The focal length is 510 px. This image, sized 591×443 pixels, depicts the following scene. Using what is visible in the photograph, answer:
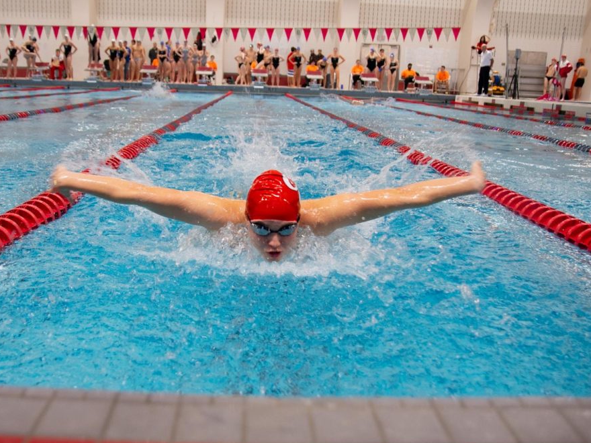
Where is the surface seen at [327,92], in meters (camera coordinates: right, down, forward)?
(1.05, -4.28, 17.10)

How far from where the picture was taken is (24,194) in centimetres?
359

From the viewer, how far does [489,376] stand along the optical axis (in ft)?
5.81

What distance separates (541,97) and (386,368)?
20.4m

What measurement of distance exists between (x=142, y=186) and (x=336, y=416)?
5.27 feet

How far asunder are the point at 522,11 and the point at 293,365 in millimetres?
22387

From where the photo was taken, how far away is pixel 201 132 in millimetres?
7202

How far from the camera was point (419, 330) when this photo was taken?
6.79ft

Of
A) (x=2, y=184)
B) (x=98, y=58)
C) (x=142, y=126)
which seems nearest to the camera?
(x=2, y=184)

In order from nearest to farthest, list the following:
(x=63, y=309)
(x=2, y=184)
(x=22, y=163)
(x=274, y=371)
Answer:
(x=274, y=371) < (x=63, y=309) < (x=2, y=184) < (x=22, y=163)

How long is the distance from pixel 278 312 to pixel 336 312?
24 centimetres

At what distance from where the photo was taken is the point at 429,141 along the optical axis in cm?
733

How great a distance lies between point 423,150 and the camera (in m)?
6.34

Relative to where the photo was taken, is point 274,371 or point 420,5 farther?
point 420,5

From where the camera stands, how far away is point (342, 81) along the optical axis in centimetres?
1948

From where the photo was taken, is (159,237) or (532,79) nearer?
(159,237)

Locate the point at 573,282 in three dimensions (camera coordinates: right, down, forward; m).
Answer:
(1.36, 0.30, 2.60)

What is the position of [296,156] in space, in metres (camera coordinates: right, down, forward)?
(0.01, -0.73, 5.80)

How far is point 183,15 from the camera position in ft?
65.6

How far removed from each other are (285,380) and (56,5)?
72.5 feet

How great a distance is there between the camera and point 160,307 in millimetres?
2123

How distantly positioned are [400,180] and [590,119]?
876 centimetres

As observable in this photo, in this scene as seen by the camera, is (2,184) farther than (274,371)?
Yes
